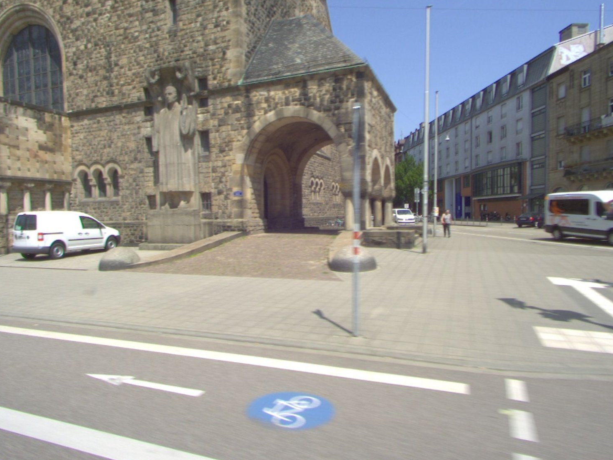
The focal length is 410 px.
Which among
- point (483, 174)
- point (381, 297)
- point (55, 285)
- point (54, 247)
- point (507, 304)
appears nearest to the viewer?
point (507, 304)

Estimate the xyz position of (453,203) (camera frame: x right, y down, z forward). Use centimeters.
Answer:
(2564, -437, 7174)

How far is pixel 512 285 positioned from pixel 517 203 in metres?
49.3

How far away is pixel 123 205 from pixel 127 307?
46.9ft

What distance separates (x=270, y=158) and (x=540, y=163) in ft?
134

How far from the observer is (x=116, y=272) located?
11.4 meters

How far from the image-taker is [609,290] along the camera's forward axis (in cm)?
835

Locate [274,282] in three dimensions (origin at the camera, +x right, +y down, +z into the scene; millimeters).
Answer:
(-761, 1183, 9458)

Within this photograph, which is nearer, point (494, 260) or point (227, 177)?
point (494, 260)

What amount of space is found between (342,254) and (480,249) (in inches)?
303

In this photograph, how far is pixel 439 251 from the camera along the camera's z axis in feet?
47.7

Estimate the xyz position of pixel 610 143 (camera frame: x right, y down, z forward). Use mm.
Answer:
(27343, -7436, 37492)

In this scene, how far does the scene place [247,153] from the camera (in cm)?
1754

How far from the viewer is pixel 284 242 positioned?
1574 cm

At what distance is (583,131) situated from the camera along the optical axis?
4084 cm

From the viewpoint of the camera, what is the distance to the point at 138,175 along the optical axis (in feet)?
64.5

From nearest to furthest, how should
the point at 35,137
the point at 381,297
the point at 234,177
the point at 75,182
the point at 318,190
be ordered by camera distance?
the point at 381,297 < the point at 234,177 < the point at 35,137 < the point at 75,182 < the point at 318,190

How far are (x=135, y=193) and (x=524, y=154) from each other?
47472 mm

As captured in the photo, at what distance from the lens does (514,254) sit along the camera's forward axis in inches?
557

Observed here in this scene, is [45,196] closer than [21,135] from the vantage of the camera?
No

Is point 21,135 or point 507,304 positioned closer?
point 507,304

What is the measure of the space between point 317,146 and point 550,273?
14645 millimetres

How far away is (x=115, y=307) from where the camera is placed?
7.29 m
